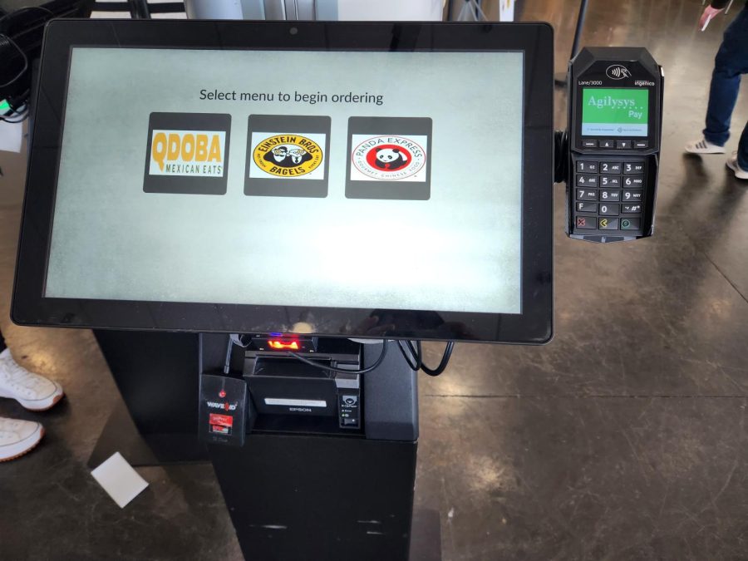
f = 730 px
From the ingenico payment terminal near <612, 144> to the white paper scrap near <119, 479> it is 47.1 inches.
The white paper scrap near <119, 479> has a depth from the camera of 58.2 inches.
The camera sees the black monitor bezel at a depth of 28.3 inches.
